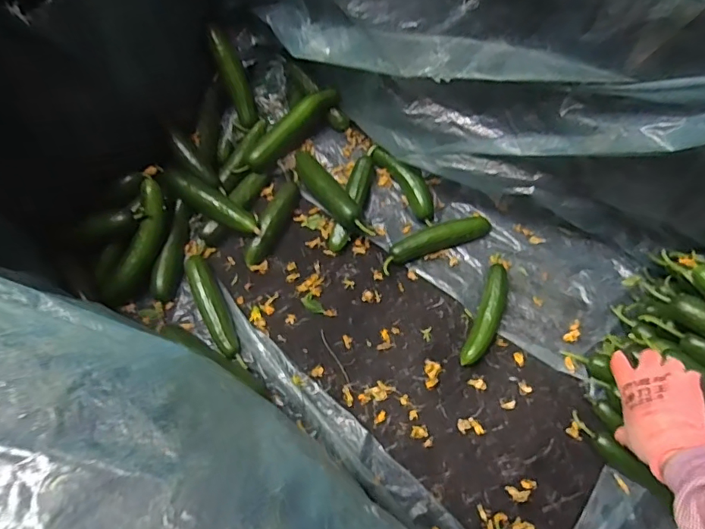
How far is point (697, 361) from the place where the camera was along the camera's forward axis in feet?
1.87

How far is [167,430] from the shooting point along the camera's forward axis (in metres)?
0.24

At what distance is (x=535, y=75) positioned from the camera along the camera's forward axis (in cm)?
52.0

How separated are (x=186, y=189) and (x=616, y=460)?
0.68m

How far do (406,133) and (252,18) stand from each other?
0.969ft

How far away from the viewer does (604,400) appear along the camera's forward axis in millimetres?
630

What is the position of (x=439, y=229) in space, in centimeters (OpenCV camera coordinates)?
(12.5, -5.1, 69.6)

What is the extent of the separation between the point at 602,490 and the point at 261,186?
24.91 inches

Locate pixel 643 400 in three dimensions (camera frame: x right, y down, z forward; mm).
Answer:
(307, 143, 510)

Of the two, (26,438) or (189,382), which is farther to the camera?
(189,382)

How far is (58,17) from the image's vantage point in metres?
0.49

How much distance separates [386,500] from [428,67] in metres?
0.53

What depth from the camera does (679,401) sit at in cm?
49.6

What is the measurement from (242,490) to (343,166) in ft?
2.03

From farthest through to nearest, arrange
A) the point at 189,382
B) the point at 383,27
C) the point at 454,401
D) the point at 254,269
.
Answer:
the point at 254,269 > the point at 454,401 > the point at 383,27 > the point at 189,382

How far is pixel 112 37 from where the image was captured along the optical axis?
1.818 ft

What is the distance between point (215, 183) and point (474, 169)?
385 millimetres

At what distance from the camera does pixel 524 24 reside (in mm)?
489

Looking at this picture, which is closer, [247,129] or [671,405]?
[671,405]

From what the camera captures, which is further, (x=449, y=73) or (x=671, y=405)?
(x=449, y=73)

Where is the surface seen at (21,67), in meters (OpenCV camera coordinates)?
(-0.381, -0.228, 0.559)

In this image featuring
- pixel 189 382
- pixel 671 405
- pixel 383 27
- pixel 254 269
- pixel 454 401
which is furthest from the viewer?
pixel 254 269

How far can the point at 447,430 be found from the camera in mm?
633
